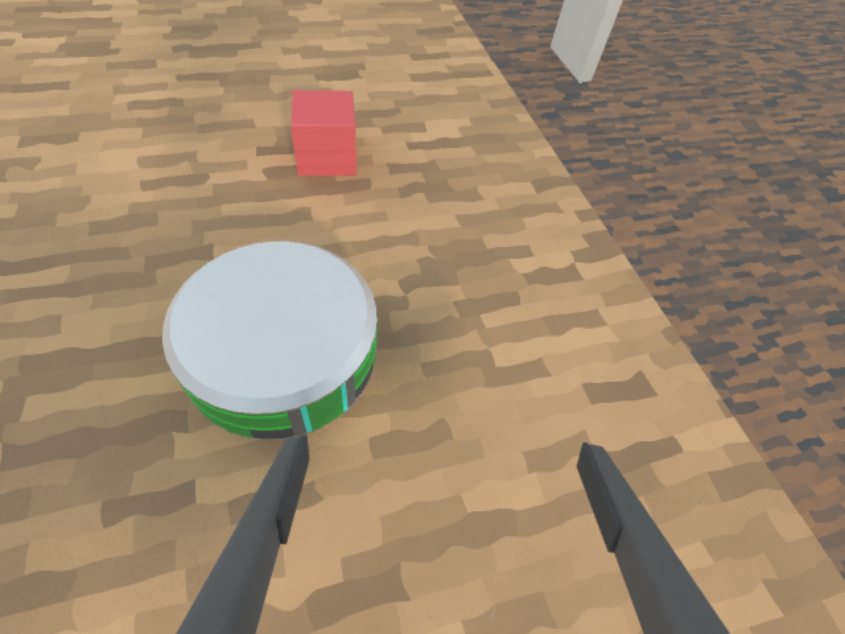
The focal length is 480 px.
lateral delta fingertips to the can
Options: 0.065 m left | 0.065 m right
Answer:
0.065 m left
Left or right of the claw is the spot at (281,105)?
Options: left | right
Answer:
left
Please state the horizontal and vertical adjustment that aligns the gripper's axis with the cube.
Options: 0.062 m right; 0.064 m down | 0.062 m left; 0.064 m down | 0.062 m right; 0.064 m up | 0.062 m left; 0.064 m up
Answer:
0.062 m left; 0.064 m up
With respect to the gripper, is the spot at (755,518) located on the left or on the right?
Options: left | right
Answer:
right
